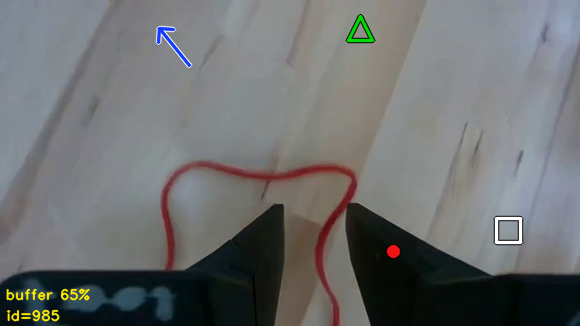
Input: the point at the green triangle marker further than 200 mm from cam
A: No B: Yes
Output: A
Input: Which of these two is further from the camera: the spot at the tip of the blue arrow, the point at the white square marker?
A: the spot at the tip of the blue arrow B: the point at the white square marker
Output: B
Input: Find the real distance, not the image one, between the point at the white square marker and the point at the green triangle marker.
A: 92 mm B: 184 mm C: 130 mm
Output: C
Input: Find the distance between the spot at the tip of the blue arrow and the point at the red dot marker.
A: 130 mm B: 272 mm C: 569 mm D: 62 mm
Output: A
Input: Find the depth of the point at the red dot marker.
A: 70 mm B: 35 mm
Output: A
